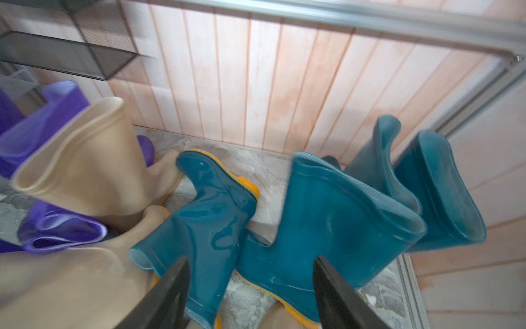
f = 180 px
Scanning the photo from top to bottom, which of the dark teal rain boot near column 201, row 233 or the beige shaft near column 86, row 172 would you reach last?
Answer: The dark teal rain boot.
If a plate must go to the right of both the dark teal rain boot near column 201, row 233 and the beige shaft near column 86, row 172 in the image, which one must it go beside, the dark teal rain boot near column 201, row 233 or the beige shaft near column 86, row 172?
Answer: The dark teal rain boot.
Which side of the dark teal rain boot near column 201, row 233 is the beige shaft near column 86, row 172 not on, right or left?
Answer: Right.
